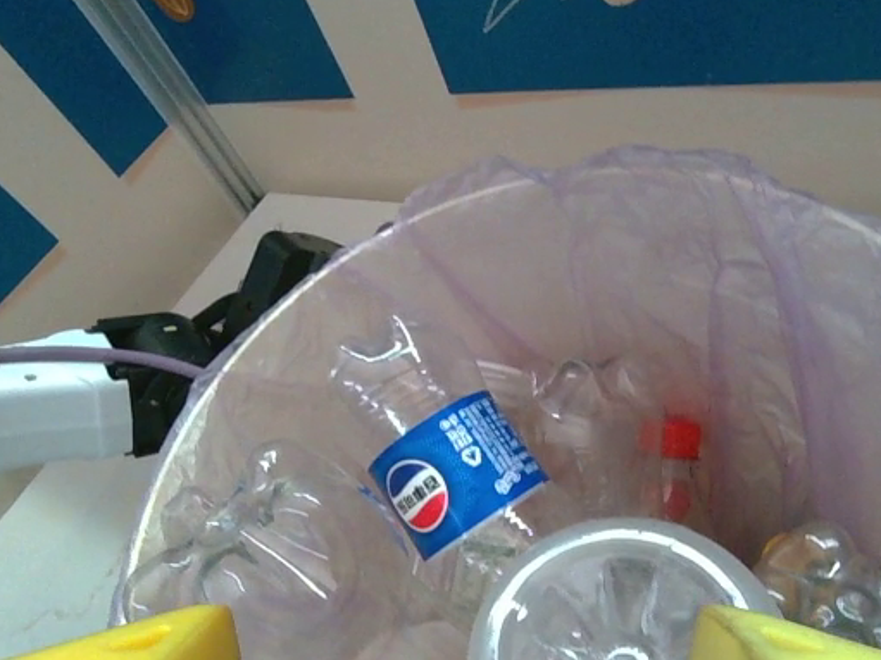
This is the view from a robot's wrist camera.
<question>Which is farther from the robot gripper's fingertips: the red cap at <678, 442>, or the bin at <737, 259>?</question>
<answer>the red cap</answer>
<question>Work out the camera-relative left/right, up/down and forward/back move that takes the bin at <737, 259> to the spot where the blue label at <457, 474> is.</question>
<answer>left 103 mm / down 78 mm / back 11 mm</answer>
